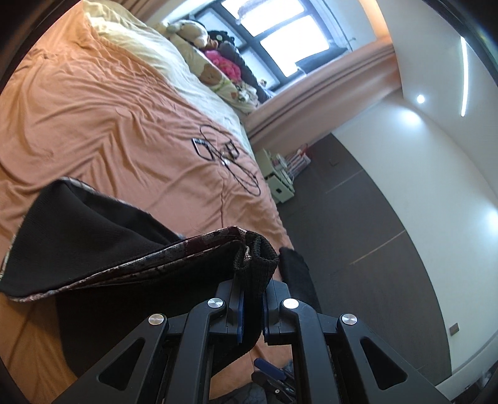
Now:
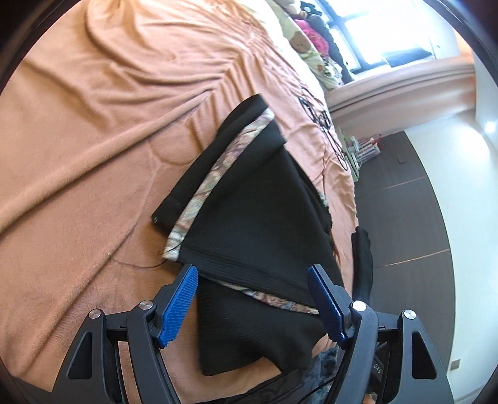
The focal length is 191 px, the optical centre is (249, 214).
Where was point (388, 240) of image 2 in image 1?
[338, 243]
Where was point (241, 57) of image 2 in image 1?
[117, 124]
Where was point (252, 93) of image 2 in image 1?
[123, 161]
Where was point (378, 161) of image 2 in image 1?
[311, 170]
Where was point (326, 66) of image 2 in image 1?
[239, 92]
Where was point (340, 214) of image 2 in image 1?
hidden
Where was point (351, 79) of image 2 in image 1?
[267, 98]
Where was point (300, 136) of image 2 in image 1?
[185, 183]
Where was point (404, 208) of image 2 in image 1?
[346, 208]
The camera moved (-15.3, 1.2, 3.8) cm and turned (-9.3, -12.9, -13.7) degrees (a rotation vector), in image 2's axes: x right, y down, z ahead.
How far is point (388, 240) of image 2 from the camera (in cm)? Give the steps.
Same point in image 1: (338, 243)
Lens distortion: too large to triangulate
Depth ≈ 128.2 cm
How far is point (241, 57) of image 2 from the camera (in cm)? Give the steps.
Same point in image 1: (117, 124)
Lens distortion: too large to triangulate
Depth ≈ 30.9 cm
